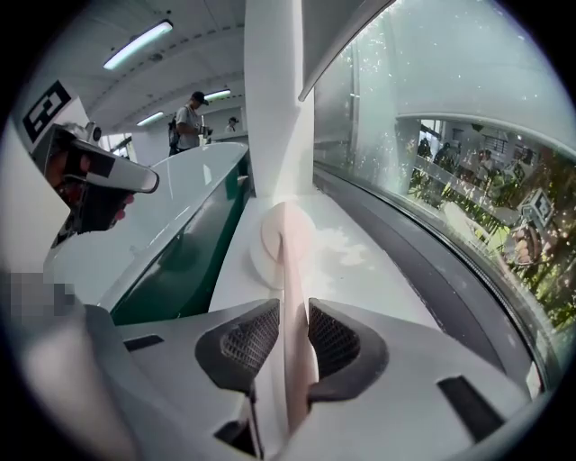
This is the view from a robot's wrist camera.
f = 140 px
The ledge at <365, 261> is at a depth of 21 cm.
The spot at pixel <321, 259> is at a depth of 22 cm.
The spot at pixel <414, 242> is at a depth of 17 cm.
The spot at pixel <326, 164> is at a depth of 88 cm.
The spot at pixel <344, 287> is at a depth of 17 cm.
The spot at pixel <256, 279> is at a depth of 19 cm.
